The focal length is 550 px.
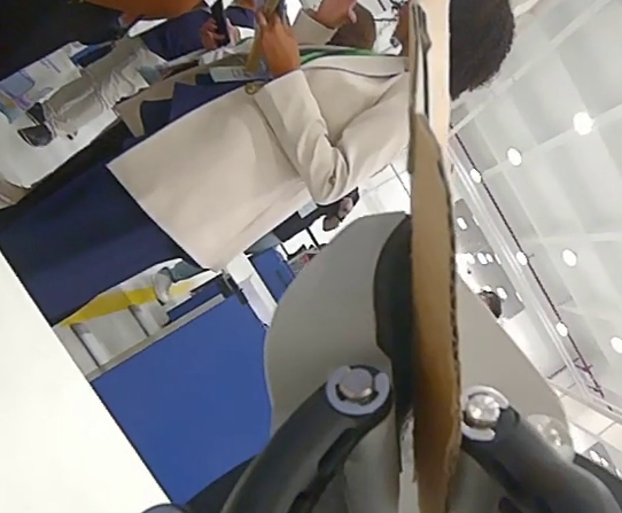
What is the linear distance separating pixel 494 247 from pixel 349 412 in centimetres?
739.5

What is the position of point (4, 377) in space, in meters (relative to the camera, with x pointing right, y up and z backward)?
(-0.277, -0.110, -0.546)

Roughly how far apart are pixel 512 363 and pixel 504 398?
15 mm

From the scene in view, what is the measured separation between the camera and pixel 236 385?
121.8cm

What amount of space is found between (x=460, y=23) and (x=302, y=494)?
1.135 metres

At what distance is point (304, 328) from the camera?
10.8cm

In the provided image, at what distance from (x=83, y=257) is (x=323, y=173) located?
1.534 feet

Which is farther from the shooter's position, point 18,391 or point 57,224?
point 57,224

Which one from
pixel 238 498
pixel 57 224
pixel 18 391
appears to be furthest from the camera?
pixel 57 224

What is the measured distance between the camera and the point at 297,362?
104mm

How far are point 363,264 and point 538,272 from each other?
7394mm

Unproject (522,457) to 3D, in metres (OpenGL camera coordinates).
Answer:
(0.031, -0.030, -0.076)

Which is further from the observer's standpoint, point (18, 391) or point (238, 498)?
point (18, 391)

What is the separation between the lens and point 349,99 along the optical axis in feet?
3.559

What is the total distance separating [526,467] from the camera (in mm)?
74

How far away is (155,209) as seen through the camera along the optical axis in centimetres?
103.9

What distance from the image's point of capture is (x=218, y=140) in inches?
40.76

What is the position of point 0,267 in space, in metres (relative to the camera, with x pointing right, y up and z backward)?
(-0.331, -0.013, -0.650)

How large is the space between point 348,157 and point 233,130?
214mm

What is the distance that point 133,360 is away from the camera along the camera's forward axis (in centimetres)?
122.5

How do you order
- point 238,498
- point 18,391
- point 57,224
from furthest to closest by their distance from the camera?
1. point 57,224
2. point 18,391
3. point 238,498

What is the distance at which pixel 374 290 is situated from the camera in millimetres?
108
